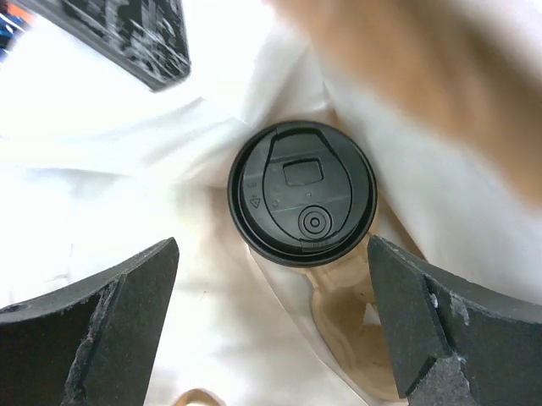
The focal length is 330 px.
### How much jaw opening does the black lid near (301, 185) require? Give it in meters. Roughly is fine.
0.08

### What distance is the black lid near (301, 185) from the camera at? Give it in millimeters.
185

